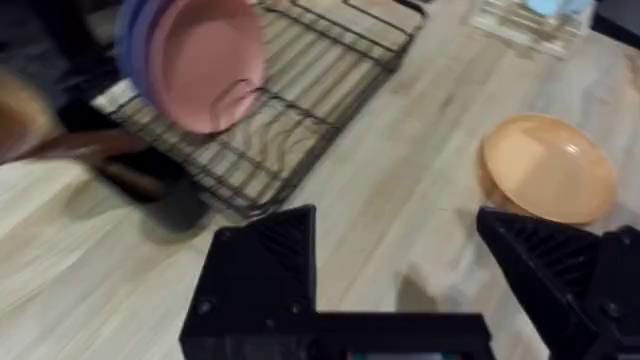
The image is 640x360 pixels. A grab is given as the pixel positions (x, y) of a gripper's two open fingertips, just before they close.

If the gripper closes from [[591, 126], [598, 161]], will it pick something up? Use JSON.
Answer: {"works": false, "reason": "finger_hits_object"}

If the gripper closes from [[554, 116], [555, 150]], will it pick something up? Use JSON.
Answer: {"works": true}

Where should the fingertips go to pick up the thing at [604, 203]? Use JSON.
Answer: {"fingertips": [[578, 172], [620, 180]]}

